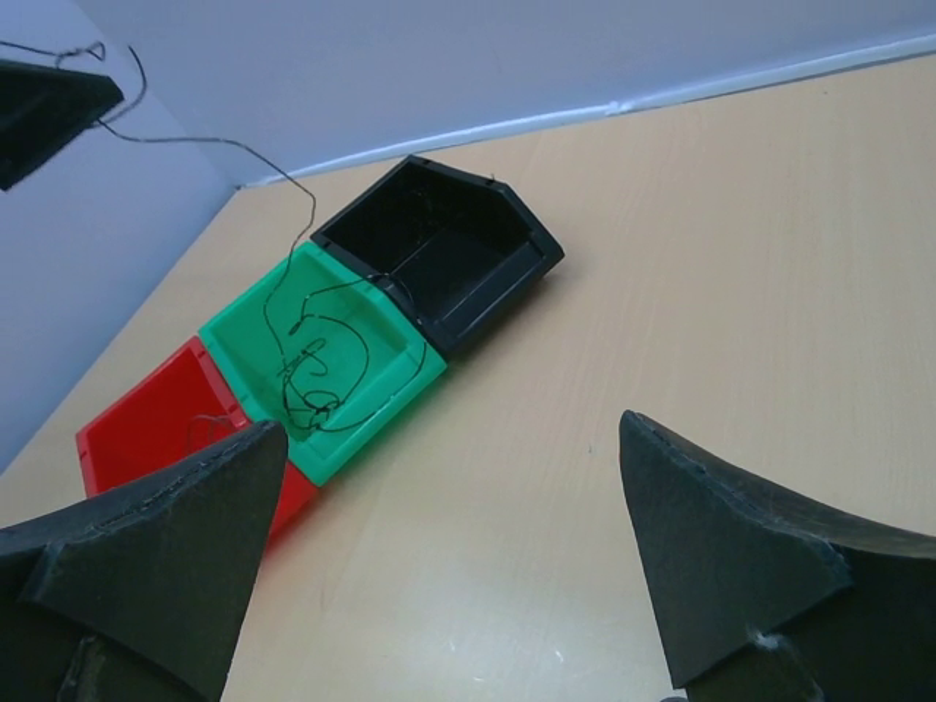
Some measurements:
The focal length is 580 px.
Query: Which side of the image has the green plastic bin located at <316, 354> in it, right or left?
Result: left
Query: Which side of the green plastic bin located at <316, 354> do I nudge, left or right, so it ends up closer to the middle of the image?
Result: left
